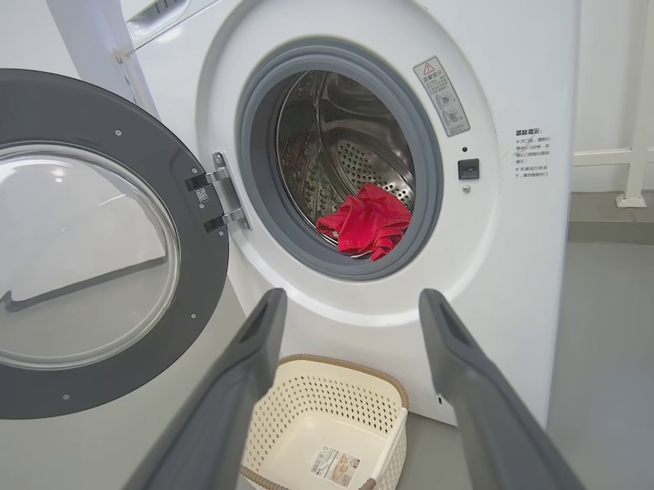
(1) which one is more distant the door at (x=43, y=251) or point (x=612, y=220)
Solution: Of the door at (x=43, y=251) and point (x=612, y=220), the one with the larger depth is point (x=612, y=220).
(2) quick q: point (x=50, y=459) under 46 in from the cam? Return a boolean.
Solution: true
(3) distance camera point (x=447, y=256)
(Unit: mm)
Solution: The camera is separated from point (x=447, y=256) by 392 mm.
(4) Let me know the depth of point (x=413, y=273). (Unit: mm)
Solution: Along the camera's viewing axis, point (x=413, y=273) is 436 mm out.
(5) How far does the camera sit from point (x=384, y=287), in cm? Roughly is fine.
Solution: Point (x=384, y=287) sits 48 cm from the camera.
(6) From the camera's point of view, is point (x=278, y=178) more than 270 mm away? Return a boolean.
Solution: true
